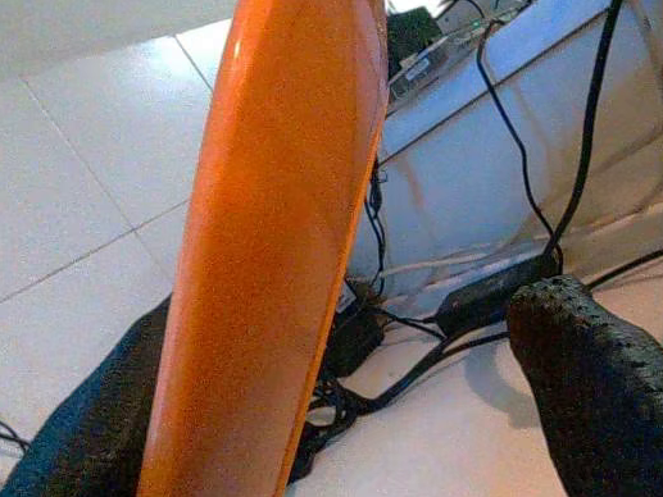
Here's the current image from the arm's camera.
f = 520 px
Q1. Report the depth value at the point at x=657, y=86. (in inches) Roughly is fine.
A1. About 15 inches from the camera.

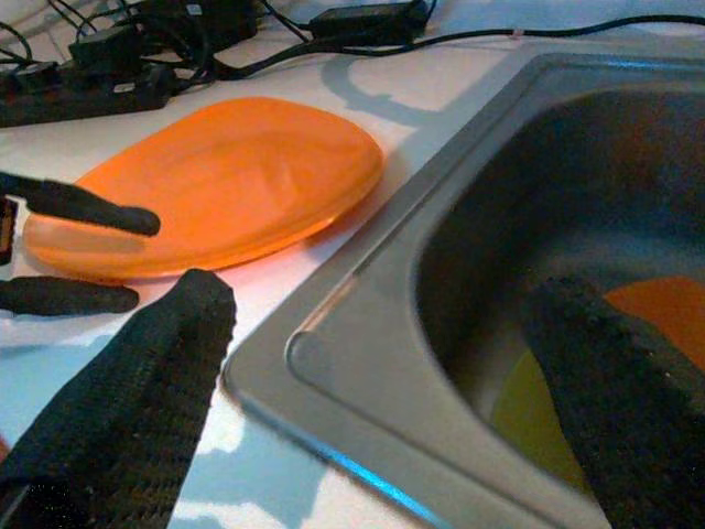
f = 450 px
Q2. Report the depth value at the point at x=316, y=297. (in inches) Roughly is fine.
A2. About 9 inches from the camera.

